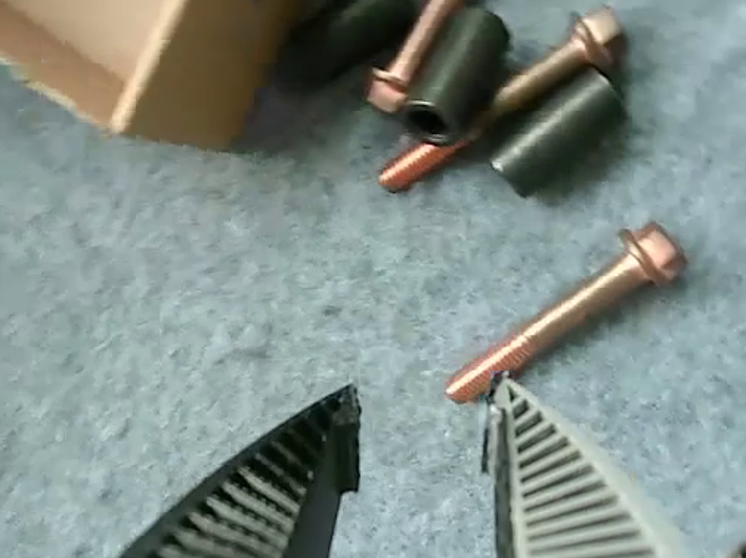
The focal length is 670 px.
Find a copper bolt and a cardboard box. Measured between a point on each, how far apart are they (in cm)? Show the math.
Copper bolt: pixel (653, 259), depth ≈ 16.7 cm
Cardboard box: pixel (154, 40), depth ≈ 16.2 cm
Offset in the image plane ≈ 13.3 cm
Depth offset = 16.7 - 16.2 = 0.5 cm
Straight-line distance = √(offset in the image plane² + depth offset²) = √(13.3² + 0.5²) = 13.3 cm
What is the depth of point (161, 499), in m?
0.239
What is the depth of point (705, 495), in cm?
18.5
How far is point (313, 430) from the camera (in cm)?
11.7
